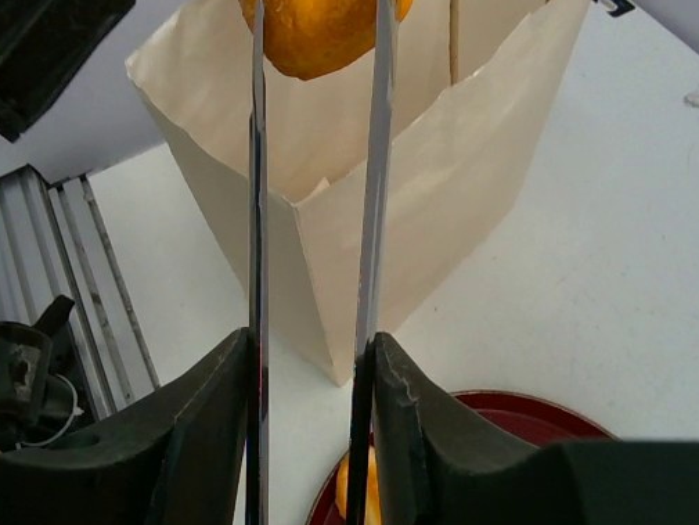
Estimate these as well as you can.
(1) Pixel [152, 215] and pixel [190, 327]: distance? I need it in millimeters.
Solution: The real-world distance between pixel [152, 215] and pixel [190, 327] is approximately 149 mm.
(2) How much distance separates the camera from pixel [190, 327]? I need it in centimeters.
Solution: Relative to the camera, pixel [190, 327] sits at a depth of 52.9 cm.
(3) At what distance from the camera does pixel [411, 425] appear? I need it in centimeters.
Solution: The estimated depth of pixel [411, 425] from the camera is 8.4 cm.
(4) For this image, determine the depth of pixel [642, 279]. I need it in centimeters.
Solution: The camera sees pixel [642, 279] at a depth of 51.5 cm.
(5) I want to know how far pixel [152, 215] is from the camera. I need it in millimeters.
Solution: The camera is separated from pixel [152, 215] by 599 mm.
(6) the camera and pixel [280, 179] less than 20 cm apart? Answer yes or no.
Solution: No.
